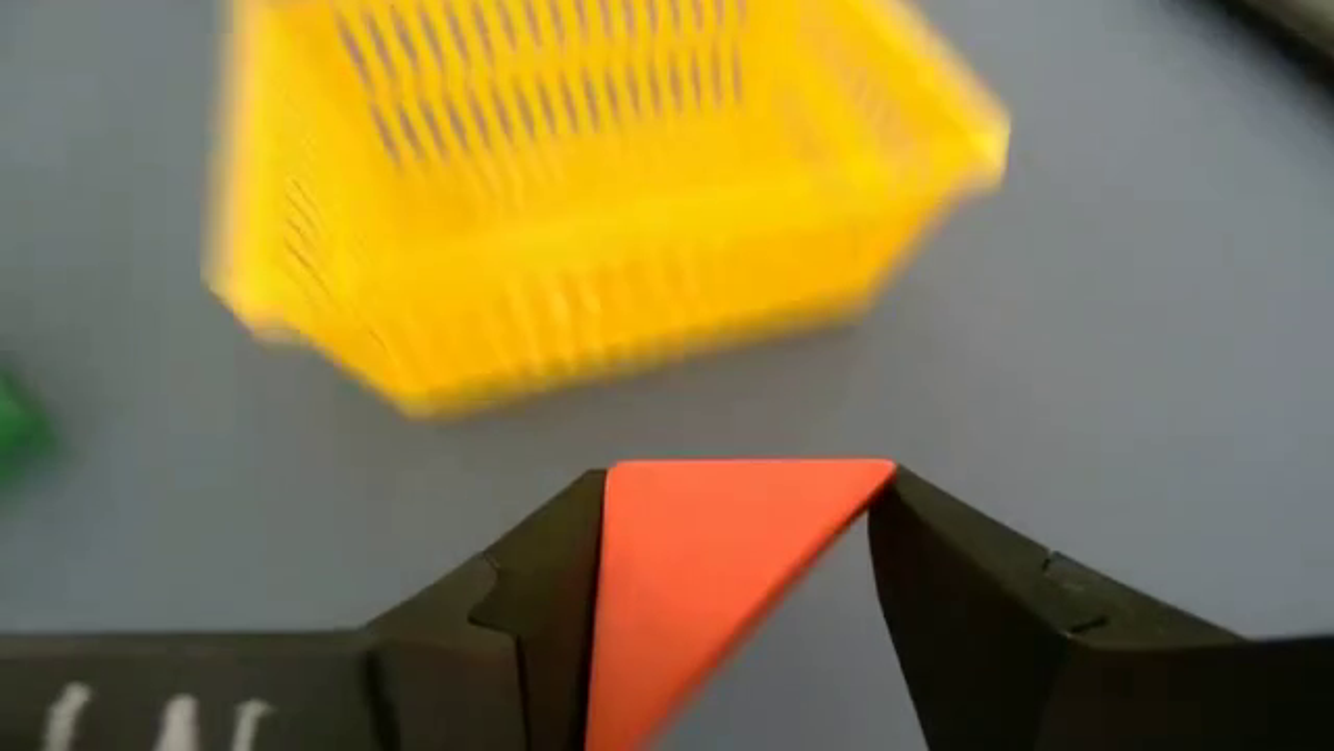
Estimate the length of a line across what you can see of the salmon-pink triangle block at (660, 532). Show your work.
Real size ≈ 2.6 cm
Edge pixels: (608, 483), (755, 621)
Apparent size = √((755 − 608)² + (621 − 483)²) = 202 px
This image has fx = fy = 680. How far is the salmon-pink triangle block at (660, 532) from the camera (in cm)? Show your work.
Depth = focal length × real size / apparent size = 680 × 2.6 / 202 = 8.8 cm
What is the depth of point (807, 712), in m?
0.13
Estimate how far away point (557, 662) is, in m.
0.07
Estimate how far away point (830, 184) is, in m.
0.13
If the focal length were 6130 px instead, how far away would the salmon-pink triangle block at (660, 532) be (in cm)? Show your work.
Depth = focal length × real size / apparent size = 6130 × 2.6 / 202 = 78.9 cm
